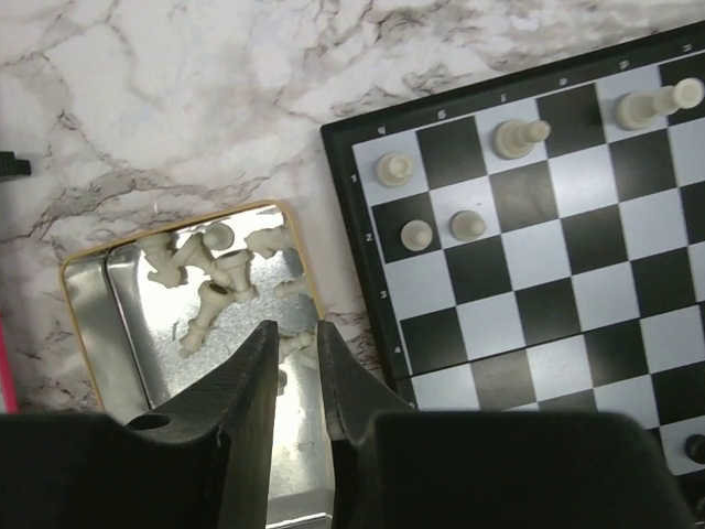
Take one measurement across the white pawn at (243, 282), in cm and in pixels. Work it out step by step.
Actual size: about 2.9 cm
Edge pixels: (229, 253), (252, 298)
Size in pixels = sqrt((252 - 229)^2 + (298 - 253)^2) = 51 px
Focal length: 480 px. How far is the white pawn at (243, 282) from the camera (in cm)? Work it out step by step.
Depth = focal length * actual size / size in pixels = 480 * 2.9 / 51 = 27.3 cm
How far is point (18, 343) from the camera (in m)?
0.282
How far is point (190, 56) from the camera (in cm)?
26.0
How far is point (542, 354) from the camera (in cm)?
26.1
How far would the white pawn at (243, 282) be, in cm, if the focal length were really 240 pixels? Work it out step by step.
Depth = focal length * actual size / size in pixels = 240 * 2.9 / 51 = 13.6 cm
